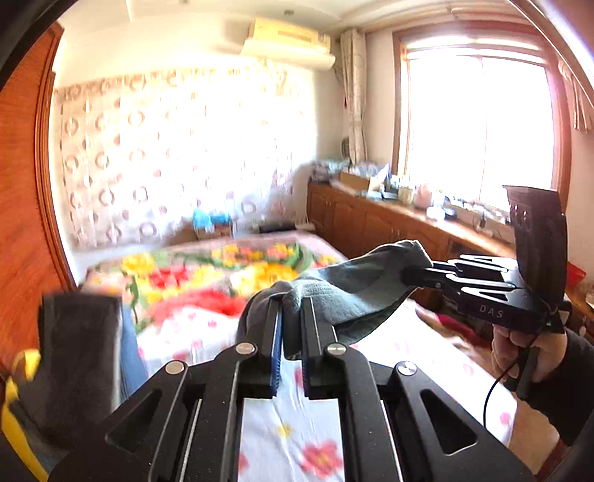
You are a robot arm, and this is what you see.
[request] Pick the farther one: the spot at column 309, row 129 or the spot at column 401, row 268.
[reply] The spot at column 309, row 129.
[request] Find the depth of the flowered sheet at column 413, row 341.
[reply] About 0.36 m.
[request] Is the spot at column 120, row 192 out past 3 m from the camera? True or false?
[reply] False.
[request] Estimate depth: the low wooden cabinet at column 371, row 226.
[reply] About 1.61 m.
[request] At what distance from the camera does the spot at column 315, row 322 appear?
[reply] About 0.09 m.
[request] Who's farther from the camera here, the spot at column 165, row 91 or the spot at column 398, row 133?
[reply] The spot at column 398, row 133.
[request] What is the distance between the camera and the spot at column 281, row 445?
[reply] About 0.20 m.
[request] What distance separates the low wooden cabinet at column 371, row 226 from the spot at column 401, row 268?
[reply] About 1.53 m.
